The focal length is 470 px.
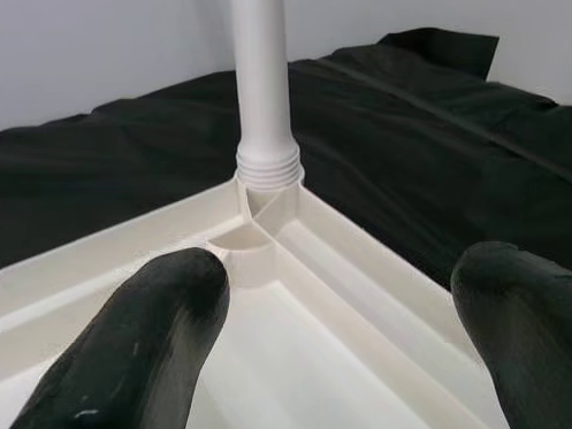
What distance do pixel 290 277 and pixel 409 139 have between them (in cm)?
26.8

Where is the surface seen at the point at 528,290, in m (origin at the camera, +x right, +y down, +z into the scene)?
(0.039, 0.012, 0.073)

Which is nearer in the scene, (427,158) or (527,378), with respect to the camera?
(527,378)

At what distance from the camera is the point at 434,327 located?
0.891ft

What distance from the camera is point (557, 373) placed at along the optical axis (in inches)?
2.55

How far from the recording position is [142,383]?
6.0cm

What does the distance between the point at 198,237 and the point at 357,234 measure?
123mm

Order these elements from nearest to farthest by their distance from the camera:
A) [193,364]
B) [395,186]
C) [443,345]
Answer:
[193,364], [443,345], [395,186]

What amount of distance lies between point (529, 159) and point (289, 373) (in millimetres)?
349

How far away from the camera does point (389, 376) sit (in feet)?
0.808

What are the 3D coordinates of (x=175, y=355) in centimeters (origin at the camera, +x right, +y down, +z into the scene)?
(-1.6, 2.1, 7.0)

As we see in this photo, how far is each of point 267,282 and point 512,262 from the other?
238 mm

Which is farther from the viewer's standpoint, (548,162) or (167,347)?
(548,162)

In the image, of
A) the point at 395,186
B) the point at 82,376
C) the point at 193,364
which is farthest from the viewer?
the point at 395,186

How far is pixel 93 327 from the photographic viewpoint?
0.068 meters

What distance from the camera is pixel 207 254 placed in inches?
3.82

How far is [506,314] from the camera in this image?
7.8cm

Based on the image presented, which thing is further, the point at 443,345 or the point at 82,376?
the point at 443,345

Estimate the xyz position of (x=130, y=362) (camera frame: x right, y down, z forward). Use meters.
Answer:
(-0.020, 0.019, 0.061)

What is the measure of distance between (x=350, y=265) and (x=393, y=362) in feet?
0.306

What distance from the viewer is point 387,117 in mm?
550

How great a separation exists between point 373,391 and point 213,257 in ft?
0.593

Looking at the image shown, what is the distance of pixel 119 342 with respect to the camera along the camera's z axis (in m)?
0.063
